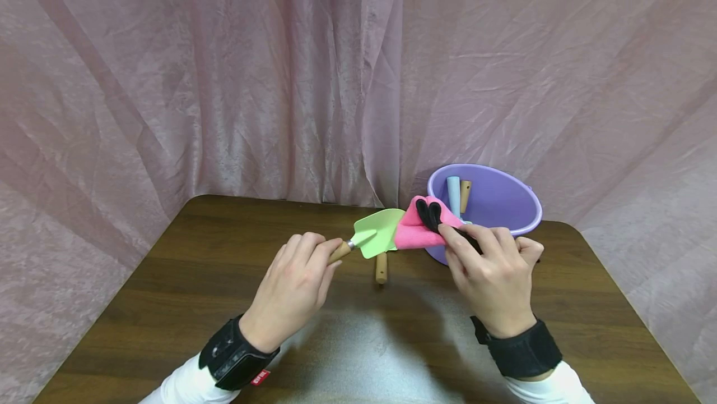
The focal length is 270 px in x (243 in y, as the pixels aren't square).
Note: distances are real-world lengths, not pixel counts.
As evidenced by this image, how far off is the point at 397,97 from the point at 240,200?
1.583 feet

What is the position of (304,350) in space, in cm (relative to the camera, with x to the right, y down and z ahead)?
(-9.6, 27.5, 44.8)

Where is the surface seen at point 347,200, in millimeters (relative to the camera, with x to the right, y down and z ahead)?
(-38, -1, 698)

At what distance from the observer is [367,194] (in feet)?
2.237

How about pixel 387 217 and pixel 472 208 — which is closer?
pixel 387 217

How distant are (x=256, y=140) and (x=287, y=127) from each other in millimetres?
78

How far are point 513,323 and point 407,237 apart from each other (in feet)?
0.530

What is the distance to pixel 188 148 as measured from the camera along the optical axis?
577 millimetres

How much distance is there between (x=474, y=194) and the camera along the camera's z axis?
1.982 ft

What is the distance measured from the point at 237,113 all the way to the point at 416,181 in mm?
403

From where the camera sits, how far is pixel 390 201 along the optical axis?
2.247 feet

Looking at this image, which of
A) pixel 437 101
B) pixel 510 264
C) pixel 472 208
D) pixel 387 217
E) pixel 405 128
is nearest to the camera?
pixel 510 264

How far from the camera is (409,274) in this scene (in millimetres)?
567

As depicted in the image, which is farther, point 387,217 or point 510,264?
point 387,217

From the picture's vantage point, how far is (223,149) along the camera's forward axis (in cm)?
55.0

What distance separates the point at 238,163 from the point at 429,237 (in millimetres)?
468

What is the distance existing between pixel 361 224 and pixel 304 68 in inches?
11.48

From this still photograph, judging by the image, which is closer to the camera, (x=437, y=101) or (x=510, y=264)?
(x=510, y=264)

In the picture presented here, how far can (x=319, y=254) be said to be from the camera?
32.9 centimetres

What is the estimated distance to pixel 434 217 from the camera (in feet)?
1.207

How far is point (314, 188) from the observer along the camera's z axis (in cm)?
65.7

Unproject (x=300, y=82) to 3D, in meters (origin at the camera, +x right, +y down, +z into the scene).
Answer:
(-0.103, -0.218, 0.450)

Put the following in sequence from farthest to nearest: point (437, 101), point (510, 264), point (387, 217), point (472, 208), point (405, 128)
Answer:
point (472, 208) > point (405, 128) > point (437, 101) > point (387, 217) > point (510, 264)
